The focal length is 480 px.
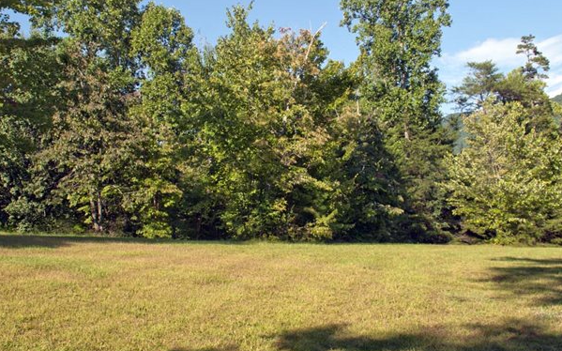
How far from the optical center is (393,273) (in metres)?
10.5

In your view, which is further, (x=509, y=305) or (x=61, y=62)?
(x=61, y=62)

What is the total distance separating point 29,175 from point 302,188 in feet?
46.2

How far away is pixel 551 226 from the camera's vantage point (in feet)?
96.7

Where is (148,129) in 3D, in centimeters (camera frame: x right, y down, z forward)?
(-654, -230, 2351)

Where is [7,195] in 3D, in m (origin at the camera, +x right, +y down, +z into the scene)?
(-14.30, 1.05, 24.93)

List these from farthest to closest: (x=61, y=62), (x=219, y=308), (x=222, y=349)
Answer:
(x=61, y=62)
(x=219, y=308)
(x=222, y=349)

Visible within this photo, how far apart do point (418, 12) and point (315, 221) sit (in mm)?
21535

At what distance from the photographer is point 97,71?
946 inches

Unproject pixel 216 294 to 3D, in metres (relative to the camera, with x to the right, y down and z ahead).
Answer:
(-1.10, 2.01, 8.10)

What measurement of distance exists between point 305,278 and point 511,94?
45224 millimetres

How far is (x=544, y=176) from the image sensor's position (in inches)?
1187

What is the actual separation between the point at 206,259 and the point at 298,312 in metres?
5.12

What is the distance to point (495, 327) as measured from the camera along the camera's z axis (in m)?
6.55

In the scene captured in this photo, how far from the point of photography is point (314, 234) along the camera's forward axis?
2111 centimetres

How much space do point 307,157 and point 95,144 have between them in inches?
416

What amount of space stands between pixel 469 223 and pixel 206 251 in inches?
866

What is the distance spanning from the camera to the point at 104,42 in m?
29.7

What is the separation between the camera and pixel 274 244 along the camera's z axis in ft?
54.7

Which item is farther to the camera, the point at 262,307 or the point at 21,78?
the point at 21,78

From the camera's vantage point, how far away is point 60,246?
13215 mm

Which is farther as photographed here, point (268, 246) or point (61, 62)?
point (61, 62)

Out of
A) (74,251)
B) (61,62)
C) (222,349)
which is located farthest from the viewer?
(61,62)
